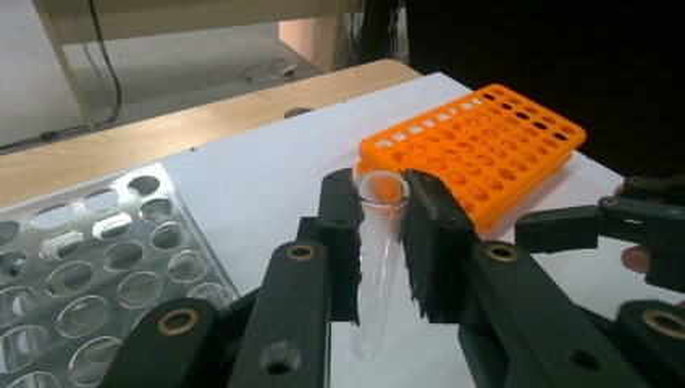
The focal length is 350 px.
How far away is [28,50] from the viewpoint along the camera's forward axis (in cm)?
180.5

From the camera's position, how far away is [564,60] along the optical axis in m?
0.94

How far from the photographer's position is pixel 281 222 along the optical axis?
0.30m

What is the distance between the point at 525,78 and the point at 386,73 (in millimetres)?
696

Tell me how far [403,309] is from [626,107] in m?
0.94

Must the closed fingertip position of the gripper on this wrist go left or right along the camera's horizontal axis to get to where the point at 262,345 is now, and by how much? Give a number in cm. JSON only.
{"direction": "left", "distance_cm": 2.2}

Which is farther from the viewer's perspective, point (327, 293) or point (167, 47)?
point (167, 47)

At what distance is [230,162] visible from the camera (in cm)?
34.6

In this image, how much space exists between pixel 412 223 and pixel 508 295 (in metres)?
0.04

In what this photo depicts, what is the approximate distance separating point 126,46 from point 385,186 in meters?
2.37

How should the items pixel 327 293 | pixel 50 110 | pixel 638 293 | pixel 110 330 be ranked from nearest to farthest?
pixel 327 293 < pixel 110 330 < pixel 638 293 < pixel 50 110

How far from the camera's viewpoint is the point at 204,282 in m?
0.17

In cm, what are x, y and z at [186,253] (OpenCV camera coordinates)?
(-8.2, 3.1, 18.5)

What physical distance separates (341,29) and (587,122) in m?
1.20

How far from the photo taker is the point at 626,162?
35.35 inches

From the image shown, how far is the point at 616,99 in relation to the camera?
868mm

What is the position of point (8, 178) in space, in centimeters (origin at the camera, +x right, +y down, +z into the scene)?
(-30.9, -1.5, 32.3)

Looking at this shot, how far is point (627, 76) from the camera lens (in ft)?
2.73

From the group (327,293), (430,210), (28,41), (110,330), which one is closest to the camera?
(327,293)

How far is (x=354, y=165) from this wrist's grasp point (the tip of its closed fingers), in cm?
25.9

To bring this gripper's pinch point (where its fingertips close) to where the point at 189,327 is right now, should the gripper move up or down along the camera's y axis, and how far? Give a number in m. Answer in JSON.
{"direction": "down", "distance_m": 0.020}

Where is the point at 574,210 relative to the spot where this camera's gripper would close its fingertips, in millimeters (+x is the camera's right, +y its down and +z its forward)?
(109, 7, 67)

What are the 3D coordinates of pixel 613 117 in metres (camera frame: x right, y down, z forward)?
(0.691, -0.197, 0.887)

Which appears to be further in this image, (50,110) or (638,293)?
(50,110)

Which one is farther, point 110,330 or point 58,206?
point 58,206

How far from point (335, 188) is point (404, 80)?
20.20 inches

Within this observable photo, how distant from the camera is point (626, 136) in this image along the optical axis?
0.88 meters
